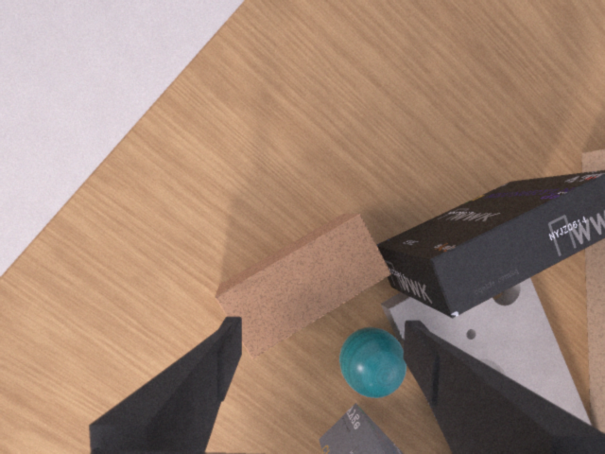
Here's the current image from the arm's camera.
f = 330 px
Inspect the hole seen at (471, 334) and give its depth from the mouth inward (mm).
6
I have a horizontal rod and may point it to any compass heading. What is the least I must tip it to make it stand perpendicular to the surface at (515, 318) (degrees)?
90
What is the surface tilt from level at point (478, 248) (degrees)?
0
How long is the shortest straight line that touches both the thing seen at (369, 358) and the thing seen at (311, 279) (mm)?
27
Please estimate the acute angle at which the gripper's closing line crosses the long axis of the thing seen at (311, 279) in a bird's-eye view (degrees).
30
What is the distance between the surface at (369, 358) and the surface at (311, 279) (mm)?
58
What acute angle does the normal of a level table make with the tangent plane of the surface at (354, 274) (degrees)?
90
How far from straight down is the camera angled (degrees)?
10
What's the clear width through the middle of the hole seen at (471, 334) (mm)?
7
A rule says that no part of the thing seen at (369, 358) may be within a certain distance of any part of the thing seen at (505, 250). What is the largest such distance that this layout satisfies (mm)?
26
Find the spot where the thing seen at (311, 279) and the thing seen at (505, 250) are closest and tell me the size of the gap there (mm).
8
